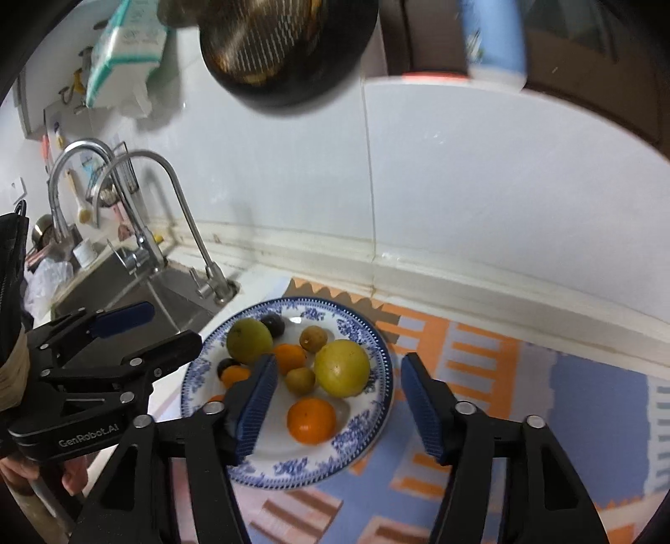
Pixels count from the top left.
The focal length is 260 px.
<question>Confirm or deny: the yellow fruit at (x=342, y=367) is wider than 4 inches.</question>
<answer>No.</answer>
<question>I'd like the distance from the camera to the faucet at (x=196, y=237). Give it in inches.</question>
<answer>Around 12.3 inches.</answer>
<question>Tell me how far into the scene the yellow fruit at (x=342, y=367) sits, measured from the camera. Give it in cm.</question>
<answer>Around 19.9 centimeters.</answer>
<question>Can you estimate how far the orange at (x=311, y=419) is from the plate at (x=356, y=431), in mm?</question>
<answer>Around 40 millimeters.</answer>
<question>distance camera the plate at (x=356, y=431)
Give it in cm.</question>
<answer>Around 18.6 centimeters.</answer>
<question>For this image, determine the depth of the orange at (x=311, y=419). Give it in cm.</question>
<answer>Around 17.5 centimeters.</answer>
